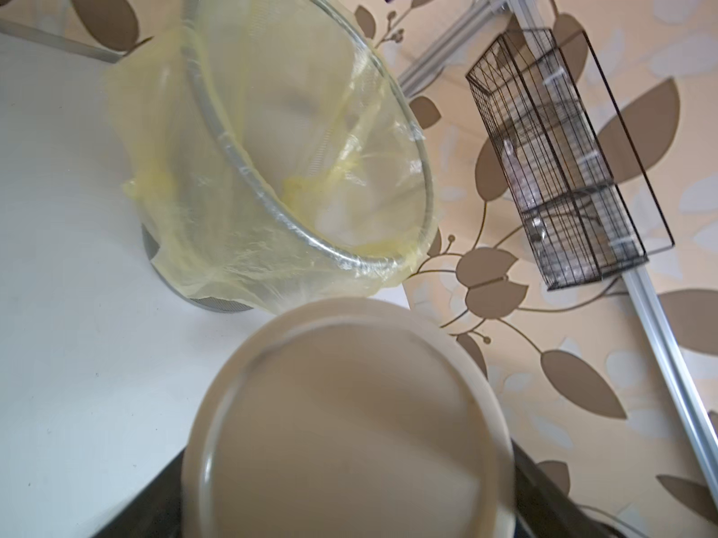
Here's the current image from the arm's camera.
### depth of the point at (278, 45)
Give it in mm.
305 millimetres

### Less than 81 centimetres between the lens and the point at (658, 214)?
yes

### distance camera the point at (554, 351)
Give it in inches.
23.8 inches

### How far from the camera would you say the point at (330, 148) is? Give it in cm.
37.7 centimetres

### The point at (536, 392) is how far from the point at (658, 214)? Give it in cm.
36.8 centimetres

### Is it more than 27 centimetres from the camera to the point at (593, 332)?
yes

